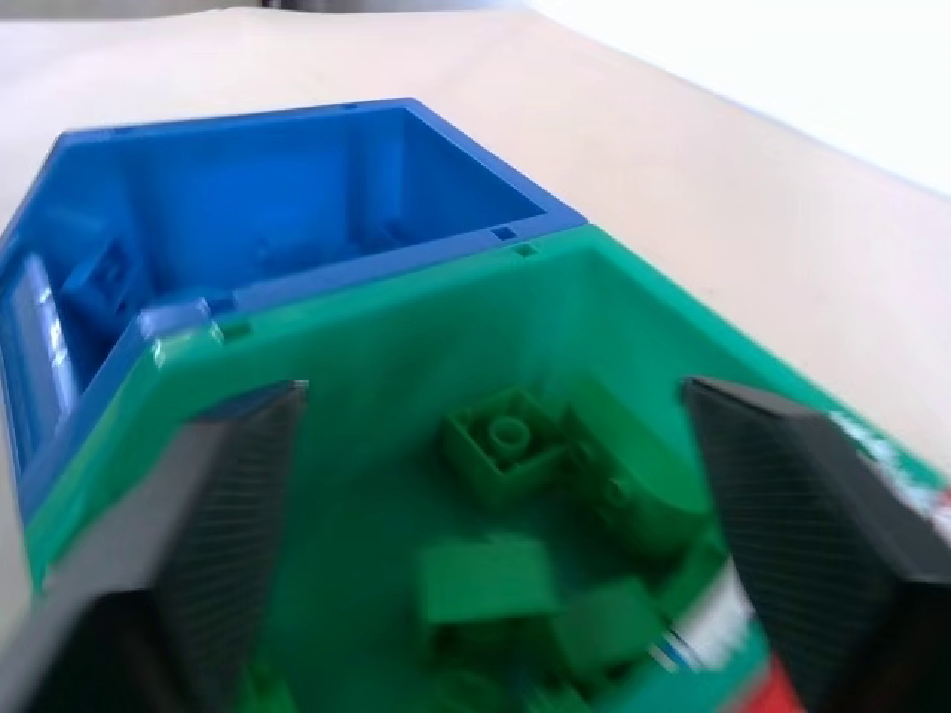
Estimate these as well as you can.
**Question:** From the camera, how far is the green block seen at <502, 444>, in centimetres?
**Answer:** Around 19.2cm.

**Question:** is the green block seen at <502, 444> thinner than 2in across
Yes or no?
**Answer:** yes

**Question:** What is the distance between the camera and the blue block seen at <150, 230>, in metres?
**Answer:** 0.224m.

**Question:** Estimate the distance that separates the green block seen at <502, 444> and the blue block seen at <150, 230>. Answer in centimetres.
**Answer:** Best guess: 15.7cm.

